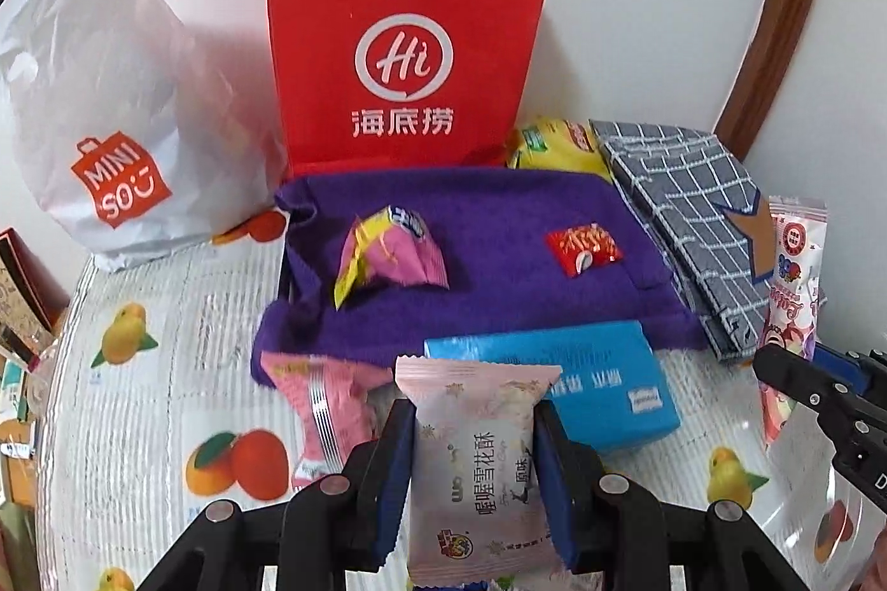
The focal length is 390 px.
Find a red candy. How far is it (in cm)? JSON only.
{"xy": [583, 249], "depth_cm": 34.9}
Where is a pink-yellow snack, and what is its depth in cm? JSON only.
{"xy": [391, 254], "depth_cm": 26.5}
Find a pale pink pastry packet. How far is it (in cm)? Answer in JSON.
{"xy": [473, 474], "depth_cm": 10.2}
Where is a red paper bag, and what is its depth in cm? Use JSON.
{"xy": [408, 54], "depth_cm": 27.6}
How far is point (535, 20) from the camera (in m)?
0.26
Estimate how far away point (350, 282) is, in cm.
27.4
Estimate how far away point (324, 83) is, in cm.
27.8
